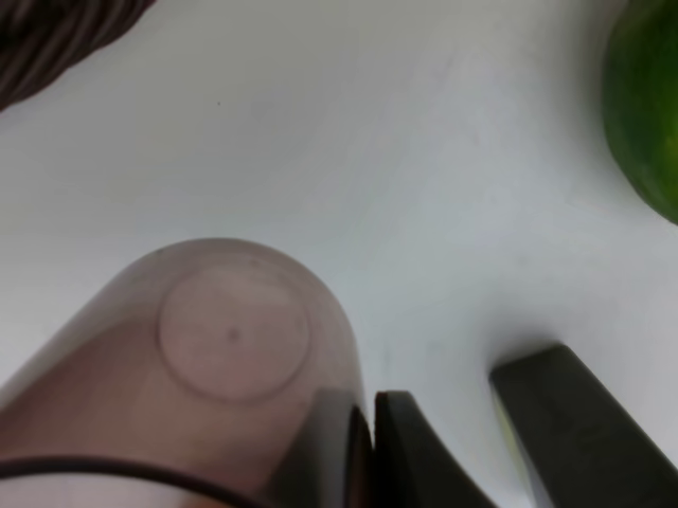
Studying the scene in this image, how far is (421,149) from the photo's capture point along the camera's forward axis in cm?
21.0

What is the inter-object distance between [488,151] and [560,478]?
0.102 metres

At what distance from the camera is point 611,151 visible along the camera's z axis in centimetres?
20.1

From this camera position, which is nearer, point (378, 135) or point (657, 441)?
point (378, 135)

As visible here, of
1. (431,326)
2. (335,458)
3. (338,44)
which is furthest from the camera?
(431,326)

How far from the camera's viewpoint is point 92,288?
22.0 centimetres

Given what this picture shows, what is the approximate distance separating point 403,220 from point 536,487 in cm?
9.3

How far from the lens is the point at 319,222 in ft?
0.709

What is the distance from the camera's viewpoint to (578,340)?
0.233 meters

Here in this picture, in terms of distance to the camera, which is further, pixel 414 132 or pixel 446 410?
pixel 446 410

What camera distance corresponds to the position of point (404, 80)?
204 millimetres

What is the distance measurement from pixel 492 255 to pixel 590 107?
0.187 ft

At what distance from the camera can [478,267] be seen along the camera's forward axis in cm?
22.3

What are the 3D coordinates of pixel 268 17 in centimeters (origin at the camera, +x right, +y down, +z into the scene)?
(-2.3, -7.3, 19.7)

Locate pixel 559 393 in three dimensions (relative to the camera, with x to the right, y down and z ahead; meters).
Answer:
(0.070, 0.044, 0.210)

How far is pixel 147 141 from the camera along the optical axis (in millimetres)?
206

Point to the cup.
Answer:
(229,339)

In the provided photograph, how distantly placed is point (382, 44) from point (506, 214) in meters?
0.069
